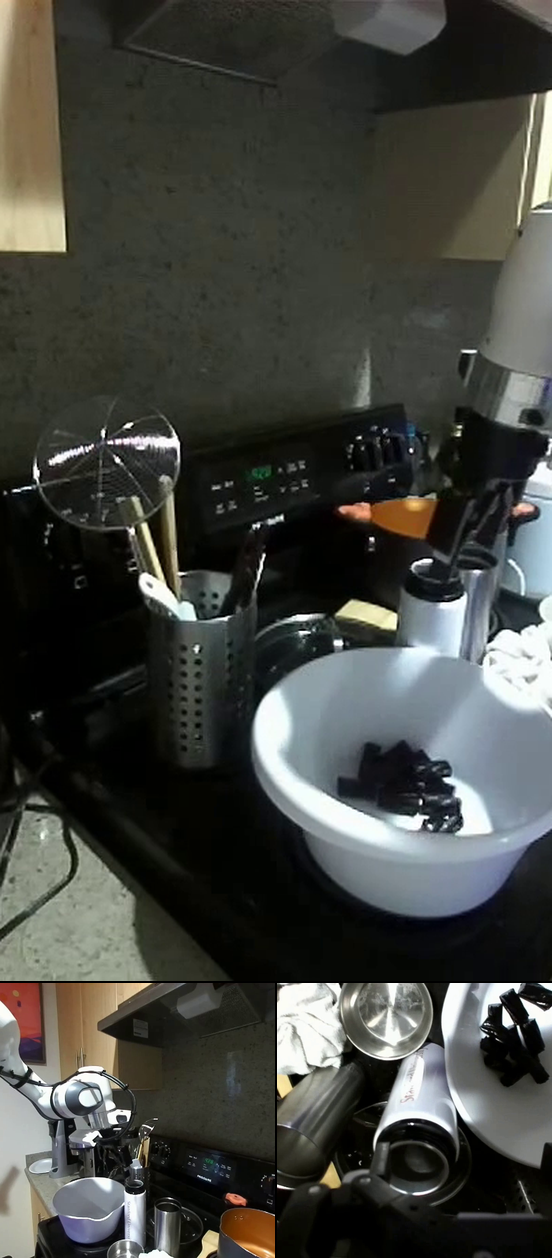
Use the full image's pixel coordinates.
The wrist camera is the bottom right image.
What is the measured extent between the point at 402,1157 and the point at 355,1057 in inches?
8.80

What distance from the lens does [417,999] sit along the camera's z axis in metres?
0.337

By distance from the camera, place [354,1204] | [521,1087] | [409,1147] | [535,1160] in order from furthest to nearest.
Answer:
1. [521,1087]
2. [535,1160]
3. [409,1147]
4. [354,1204]

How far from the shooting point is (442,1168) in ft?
0.701

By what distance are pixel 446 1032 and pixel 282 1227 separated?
0.202m

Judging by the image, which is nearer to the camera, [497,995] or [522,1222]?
[522,1222]

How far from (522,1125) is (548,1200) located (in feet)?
0.343

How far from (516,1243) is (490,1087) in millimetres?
270

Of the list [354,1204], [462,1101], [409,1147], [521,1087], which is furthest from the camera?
[521,1087]

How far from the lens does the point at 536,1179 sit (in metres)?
0.385

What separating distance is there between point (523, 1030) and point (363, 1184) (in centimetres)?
30.4

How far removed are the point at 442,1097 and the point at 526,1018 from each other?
6.42 inches

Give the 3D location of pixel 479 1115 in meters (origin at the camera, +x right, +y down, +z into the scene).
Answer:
(0.066, -0.005, 0.289)

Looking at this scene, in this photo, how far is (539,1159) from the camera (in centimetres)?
29.6

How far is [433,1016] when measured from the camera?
356 millimetres

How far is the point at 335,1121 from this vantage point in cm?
29.8

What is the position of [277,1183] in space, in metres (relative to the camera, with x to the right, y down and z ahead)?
(-0.136, 0.063, 0.277)

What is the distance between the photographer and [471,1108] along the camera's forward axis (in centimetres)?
28.2

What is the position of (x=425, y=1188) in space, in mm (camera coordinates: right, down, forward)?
(9, 54, 221)

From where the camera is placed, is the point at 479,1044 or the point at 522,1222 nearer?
the point at 522,1222

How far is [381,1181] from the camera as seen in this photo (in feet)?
0.377

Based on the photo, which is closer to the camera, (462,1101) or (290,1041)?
(462,1101)

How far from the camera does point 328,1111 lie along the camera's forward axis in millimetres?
294
